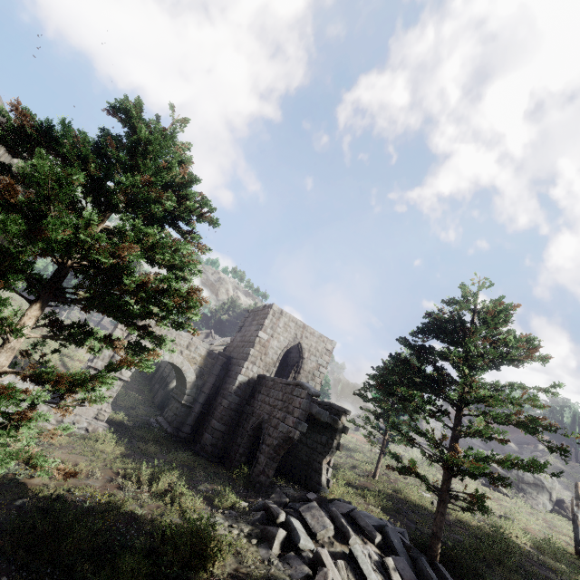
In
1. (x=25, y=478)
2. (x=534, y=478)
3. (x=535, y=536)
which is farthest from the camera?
(x=534, y=478)

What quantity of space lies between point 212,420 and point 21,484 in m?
9.48

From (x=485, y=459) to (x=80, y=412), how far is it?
1821 centimetres

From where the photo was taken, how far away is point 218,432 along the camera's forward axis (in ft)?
54.3

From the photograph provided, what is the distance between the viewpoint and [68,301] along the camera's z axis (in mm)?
6176

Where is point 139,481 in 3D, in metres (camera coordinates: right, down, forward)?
(-5.69, 7.23, 10.95)

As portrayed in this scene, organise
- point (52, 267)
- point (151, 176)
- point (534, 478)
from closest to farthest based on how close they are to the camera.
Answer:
1. point (151, 176)
2. point (534, 478)
3. point (52, 267)

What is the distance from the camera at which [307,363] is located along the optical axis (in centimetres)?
2028

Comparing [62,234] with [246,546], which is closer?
[62,234]

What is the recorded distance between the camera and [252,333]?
1969 cm

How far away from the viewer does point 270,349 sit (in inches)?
748

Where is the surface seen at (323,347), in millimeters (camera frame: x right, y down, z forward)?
(2485, 4207, 21203)

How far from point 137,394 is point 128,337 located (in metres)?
12.4

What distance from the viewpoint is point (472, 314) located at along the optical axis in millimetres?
13266

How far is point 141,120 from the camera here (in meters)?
6.45

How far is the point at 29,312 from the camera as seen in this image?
18.6 feet

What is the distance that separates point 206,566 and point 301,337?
1407cm

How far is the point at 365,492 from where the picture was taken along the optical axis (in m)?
15.6

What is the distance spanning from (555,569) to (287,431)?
14.6 m

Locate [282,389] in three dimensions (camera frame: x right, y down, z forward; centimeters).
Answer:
(-40, 519, 1517)

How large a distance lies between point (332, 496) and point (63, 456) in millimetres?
11281

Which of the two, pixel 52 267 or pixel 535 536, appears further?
pixel 52 267

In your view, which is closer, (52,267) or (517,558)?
(517,558)
